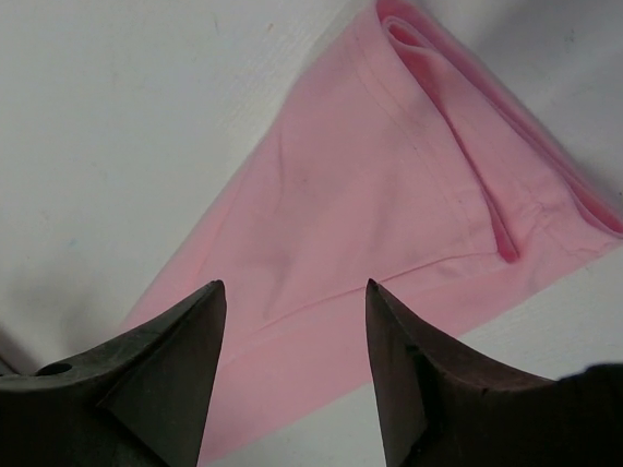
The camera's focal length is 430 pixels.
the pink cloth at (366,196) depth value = 238 mm.
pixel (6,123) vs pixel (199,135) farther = Pixel (6,123).
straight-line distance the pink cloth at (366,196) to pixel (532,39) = 106 mm.
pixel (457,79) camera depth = 189 mm.
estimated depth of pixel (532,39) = 172 mm.
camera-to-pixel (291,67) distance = 218 mm.
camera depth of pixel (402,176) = 224 mm.
